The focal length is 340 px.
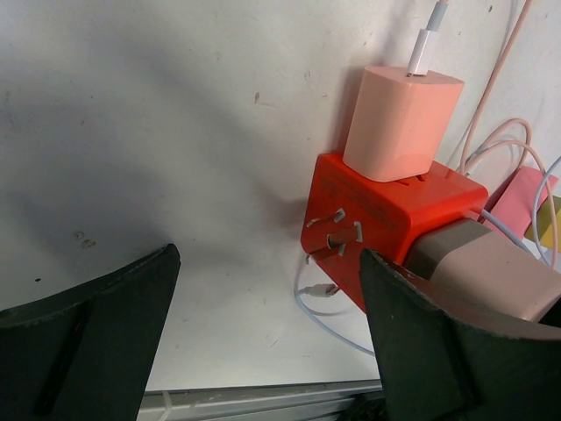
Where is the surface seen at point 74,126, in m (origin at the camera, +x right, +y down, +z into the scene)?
(-0.062, -0.026, 0.104)

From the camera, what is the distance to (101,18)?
93 millimetres

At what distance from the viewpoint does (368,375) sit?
16.56 inches

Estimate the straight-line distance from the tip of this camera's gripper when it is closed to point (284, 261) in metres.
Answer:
0.052

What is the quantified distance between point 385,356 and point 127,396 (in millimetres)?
83

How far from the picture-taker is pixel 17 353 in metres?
0.062

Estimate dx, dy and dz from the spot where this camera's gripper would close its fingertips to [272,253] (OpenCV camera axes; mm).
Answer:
(2, 5, 40)

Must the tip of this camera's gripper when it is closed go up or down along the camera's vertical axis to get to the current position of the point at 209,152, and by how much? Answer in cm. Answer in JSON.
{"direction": "up", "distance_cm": 4.1}

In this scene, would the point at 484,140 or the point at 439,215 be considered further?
the point at 484,140

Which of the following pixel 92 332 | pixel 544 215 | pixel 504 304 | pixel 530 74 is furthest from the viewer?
pixel 544 215

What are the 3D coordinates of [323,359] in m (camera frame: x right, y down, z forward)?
(0.040, 0.133, 0.311)

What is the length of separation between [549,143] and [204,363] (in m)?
0.370

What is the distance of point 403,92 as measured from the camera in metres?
0.129

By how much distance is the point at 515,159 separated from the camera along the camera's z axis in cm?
30.7

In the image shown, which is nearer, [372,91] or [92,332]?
[92,332]

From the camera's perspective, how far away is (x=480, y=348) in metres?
0.058

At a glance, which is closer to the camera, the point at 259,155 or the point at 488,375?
the point at 488,375

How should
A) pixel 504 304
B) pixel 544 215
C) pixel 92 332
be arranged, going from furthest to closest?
pixel 544 215, pixel 504 304, pixel 92 332

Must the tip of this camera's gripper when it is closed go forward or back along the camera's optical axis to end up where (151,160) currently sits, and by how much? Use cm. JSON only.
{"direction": "back", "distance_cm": 2.7}

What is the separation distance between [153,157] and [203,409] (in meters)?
0.195

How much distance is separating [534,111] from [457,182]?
18.4 centimetres

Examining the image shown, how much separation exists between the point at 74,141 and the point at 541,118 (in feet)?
1.134

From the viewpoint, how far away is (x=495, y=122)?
24.9cm

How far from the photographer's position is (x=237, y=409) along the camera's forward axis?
26.8 cm

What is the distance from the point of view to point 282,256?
195 millimetres

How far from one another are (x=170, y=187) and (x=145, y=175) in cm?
1.1

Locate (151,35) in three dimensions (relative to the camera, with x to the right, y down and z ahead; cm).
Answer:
(-3.8, -5.3, 10.2)
